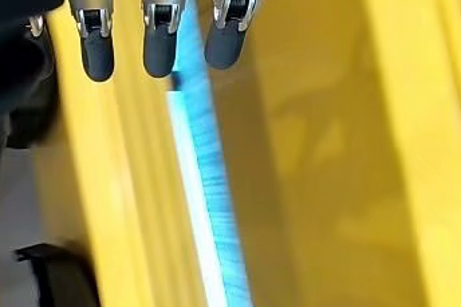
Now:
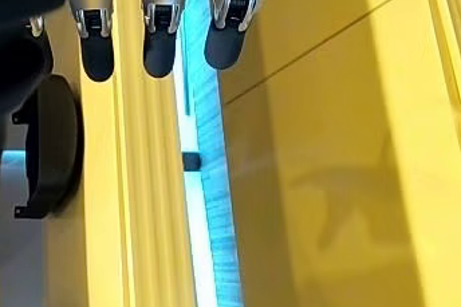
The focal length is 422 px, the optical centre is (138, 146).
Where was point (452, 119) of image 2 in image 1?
[431, 1]
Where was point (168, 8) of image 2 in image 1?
on the gripper
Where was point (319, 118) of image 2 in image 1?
[297, 19]
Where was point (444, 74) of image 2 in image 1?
out of view
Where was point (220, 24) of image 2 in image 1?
on the gripper
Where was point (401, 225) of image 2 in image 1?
[381, 116]
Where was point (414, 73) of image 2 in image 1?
out of view
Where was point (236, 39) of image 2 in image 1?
on the gripper
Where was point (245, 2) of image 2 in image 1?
on the gripper
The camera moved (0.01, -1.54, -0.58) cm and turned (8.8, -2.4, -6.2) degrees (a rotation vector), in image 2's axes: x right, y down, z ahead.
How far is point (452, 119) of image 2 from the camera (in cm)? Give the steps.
Match in image 1: (431, 1)
Lens distortion: small
With the camera's turn undone = (431, 1) rotated by (-8.8, 2.4, 6.2) degrees = (458, 100)
Parallax in y = 100 - 119 = -19 px
Pixels from centre = 100 - 146 = -46 px
Depth = (focal length · move down - pixels from centre · move ahead) / parallax = (422 · (-1.54) - (-46) · (-0.58)) / (-19) = (-649.88 - 26.68) / (-19) = -676.56 / (-19) = 35.6 cm
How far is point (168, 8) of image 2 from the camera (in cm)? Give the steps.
Match in image 1: it moves with the camera, so can't triangulate
Estimated depth ≈ 14.2 cm
